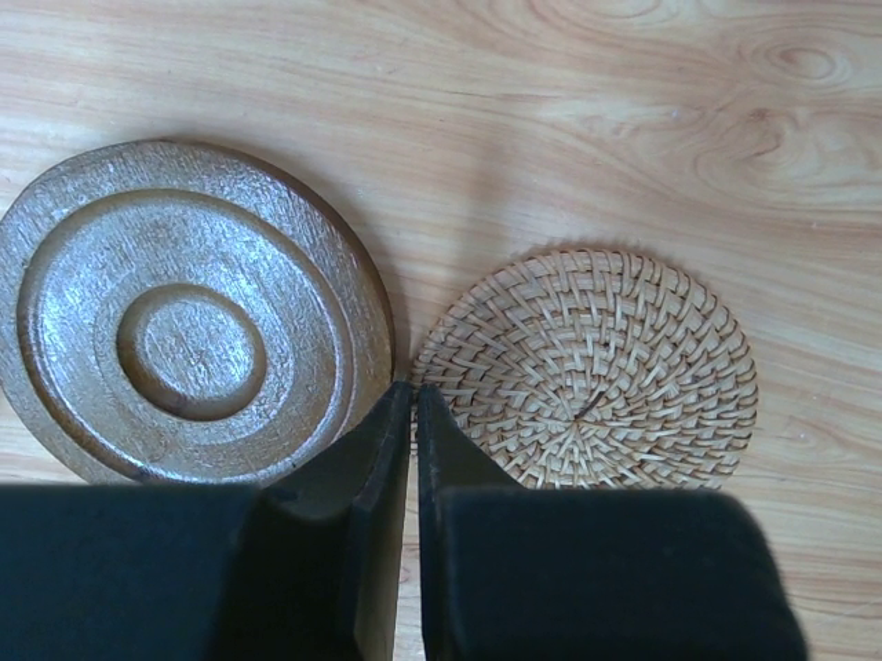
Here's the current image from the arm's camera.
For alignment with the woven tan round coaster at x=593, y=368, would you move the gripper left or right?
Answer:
Right
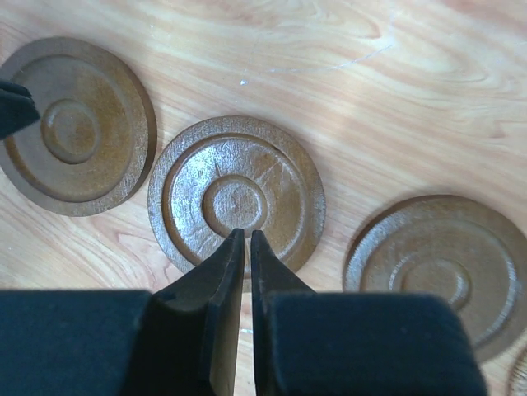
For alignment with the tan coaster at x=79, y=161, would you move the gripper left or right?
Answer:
Left
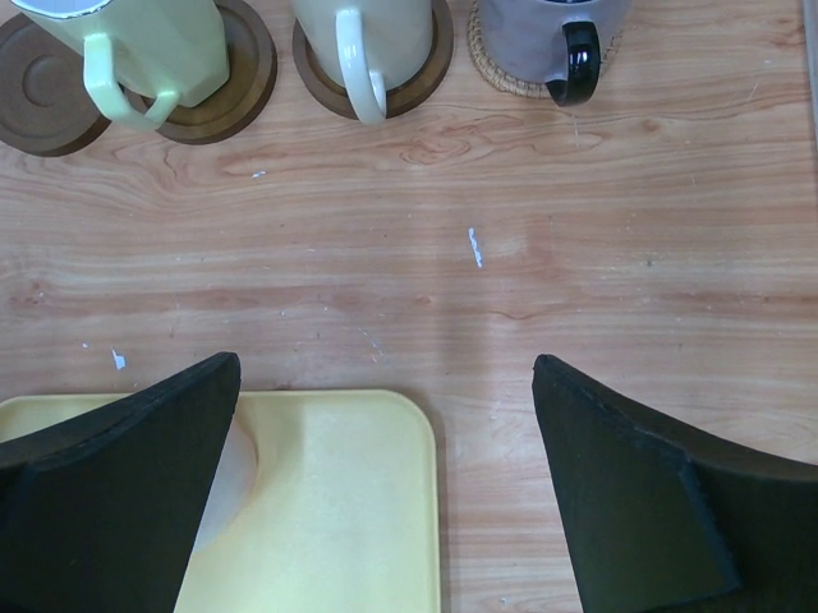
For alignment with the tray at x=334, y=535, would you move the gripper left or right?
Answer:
Left
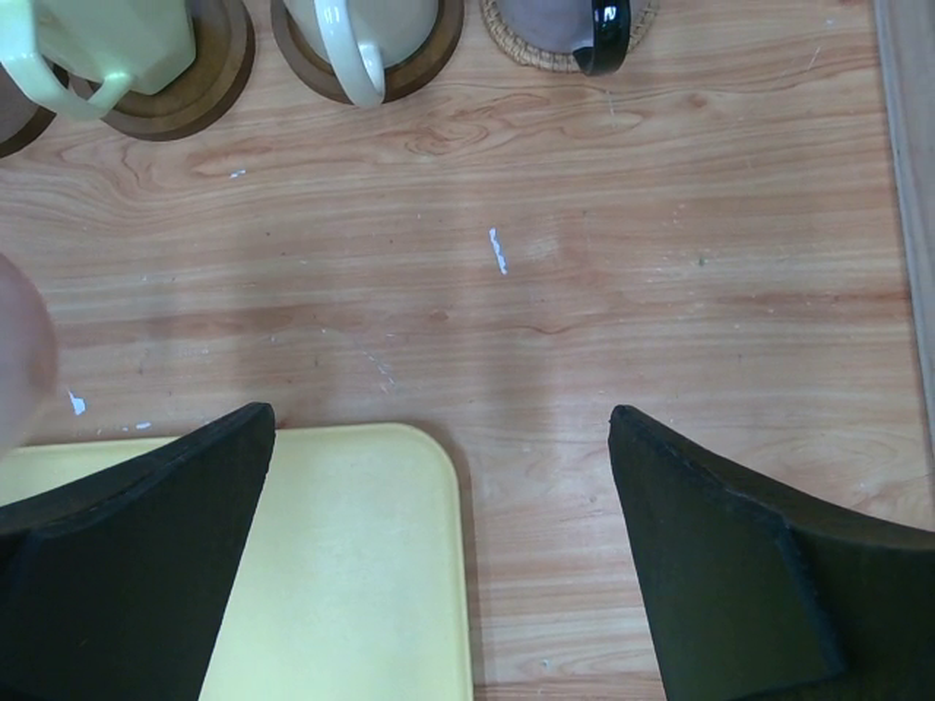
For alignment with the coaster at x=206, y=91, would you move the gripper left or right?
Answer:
Left
